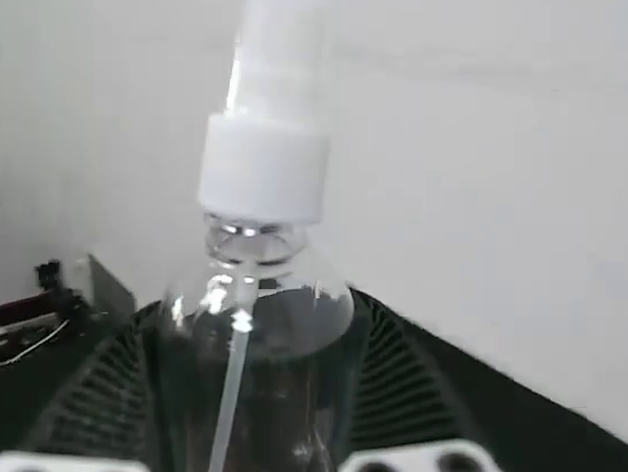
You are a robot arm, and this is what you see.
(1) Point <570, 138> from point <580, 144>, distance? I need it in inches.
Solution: 0.3 inches
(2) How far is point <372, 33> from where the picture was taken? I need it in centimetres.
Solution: 39.6 centimetres
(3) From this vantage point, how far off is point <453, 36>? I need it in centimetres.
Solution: 35.4 centimetres
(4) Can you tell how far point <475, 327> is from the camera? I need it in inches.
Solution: 17.0 inches
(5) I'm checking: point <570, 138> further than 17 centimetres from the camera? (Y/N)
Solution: Y
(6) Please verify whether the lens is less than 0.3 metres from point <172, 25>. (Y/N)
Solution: N
